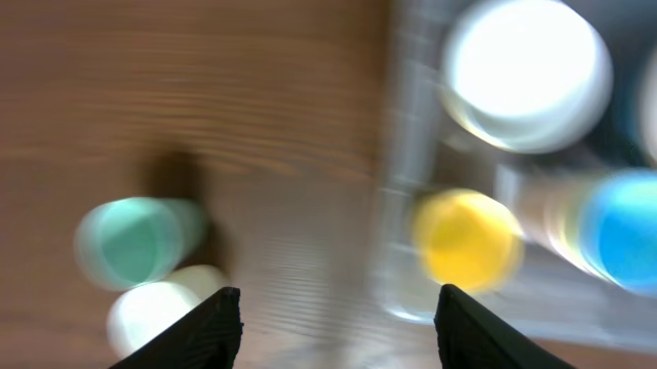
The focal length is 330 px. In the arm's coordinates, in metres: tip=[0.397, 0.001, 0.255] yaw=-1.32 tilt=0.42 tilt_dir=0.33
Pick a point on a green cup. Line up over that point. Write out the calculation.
Green cup: at (140, 232)
Going straight down, the gripper lands at: (338, 207)
Offset right in the picture ≈ -0.186 m
Offset up in the picture ≈ -0.021 m
Picture right, in the arm's axes = (cos(yaw), sin(yaw)) = (cos(-1.32), sin(-1.32)) = (0.248, -0.969)
Picture up, in the arm's axes = (-sin(yaw), cos(yaw)) = (0.969, 0.248)
Move = offset right * picture right + offset up * picture up = -0.186 * (0.248, -0.969) + (-0.021) * (0.969, 0.248) = (-0.066, 0.175) m
New position = tip + move = (0.397, 0.001) + (-0.066, 0.175) = (0.331, 0.176) m
Length of the move = sqrt((-0.066)^2 + 0.175^2) = 0.187 m
Lined up to begin with (within 0.02 m)? 0.187 >= 0.02, so no
